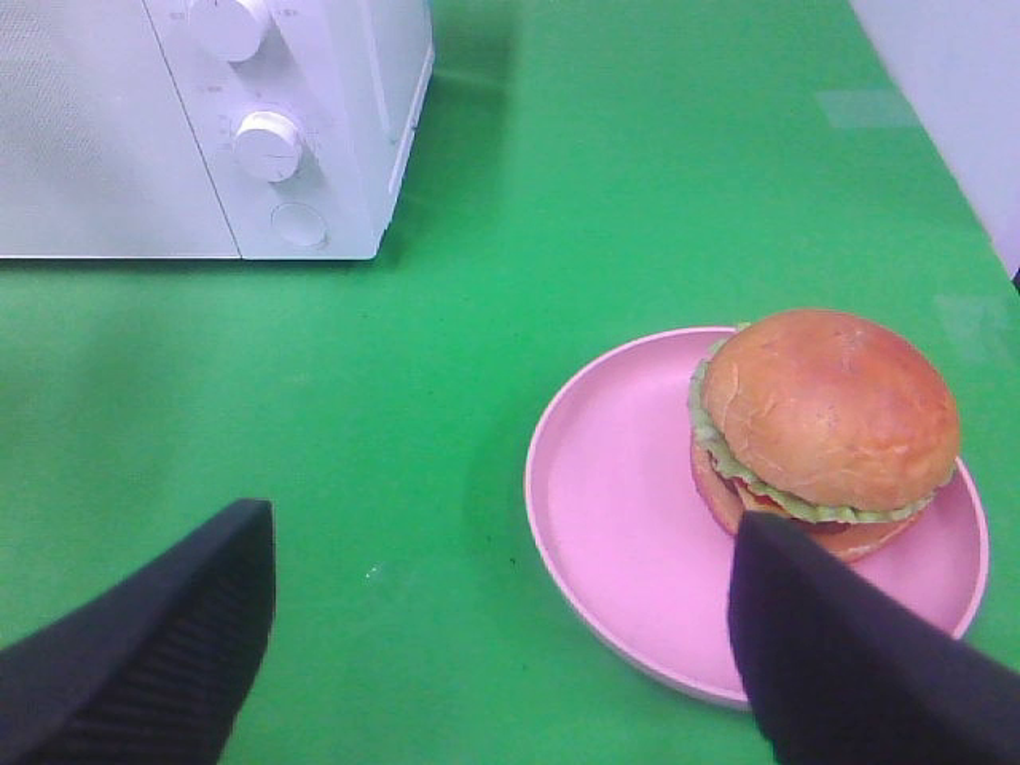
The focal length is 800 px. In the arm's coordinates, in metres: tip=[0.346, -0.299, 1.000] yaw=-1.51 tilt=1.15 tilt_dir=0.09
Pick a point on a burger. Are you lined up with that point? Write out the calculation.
Burger: at (826, 421)
Going straight down, the gripper lands: below the picture
Error right in the picture ≈ 0.124 m
Error up in the picture ≈ 0.146 m
Picture right, in the arm's axes = (cos(yaw), sin(yaw)) = (cos(-1.51), sin(-1.51)) = (0.061, -0.998)
Picture up, in the arm's axes = (-sin(yaw), cos(yaw)) = (0.998, 0.061)
Move = error right × picture right + error up × picture up = 0.124 × (0.061, -0.998) + 0.146 × (0.998, 0.061) = (0.153, -0.115) m
Goal = tip + move = (0.346, -0.299) + (0.153, -0.115) = (0.499, -0.414) m
Distance to move = √(0.153² + (-0.115)²) = 0.191 m
Lined up (within 0.02 m)? 0.191 ≥ 0.02, so no
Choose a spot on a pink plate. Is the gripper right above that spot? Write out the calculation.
Pink plate: at (620, 525)
Going straight down, the gripper lands: below the picture
Error right in the picture ≈ 0.048 m
Error up in the picture ≈ 0.157 m
Picture right, in the arm's axes = (cos(yaw), sin(yaw)) = (cos(-1.51), sin(-1.51)) = (0.061, -0.998)
Picture up, in the arm's axes = (-sin(yaw), cos(yaw)) = (0.998, 0.061)
Move = error right × picture right + error up × picture up = 0.048 × (0.061, -0.998) + 0.157 × (0.998, 0.061) = (0.160, -0.038) m
Goal = tip + move = (0.346, -0.299) + (0.160, -0.038) = (0.506, -0.337) m
Distance to move = √(0.160² + (-0.038)²) = 0.164 m
Lined up (within 0.02 m)? 0.164 ≥ 0.02, so no
